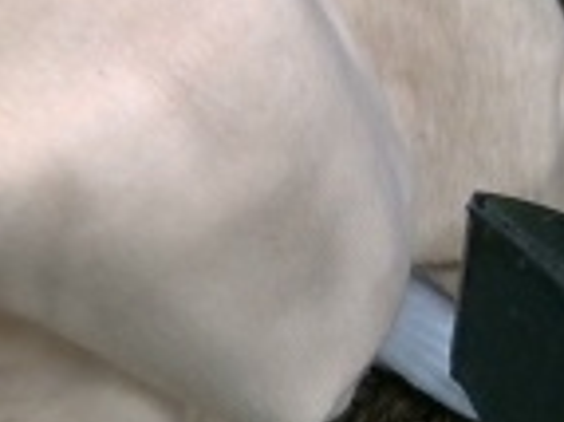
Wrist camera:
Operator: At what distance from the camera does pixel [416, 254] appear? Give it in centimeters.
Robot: It's roughly 17.3 centimeters from the lens.
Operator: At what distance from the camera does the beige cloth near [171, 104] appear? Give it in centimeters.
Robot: It's roughly 9.6 centimeters from the lens.
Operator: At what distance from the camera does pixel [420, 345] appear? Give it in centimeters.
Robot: It's roughly 17.8 centimeters from the lens.
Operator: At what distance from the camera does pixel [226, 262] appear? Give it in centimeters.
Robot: It's roughly 9.7 centimeters from the lens.
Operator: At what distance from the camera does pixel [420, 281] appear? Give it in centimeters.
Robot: It's roughly 17.9 centimeters from the lens.
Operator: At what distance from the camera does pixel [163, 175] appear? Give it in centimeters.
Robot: It's roughly 9.5 centimeters from the lens.
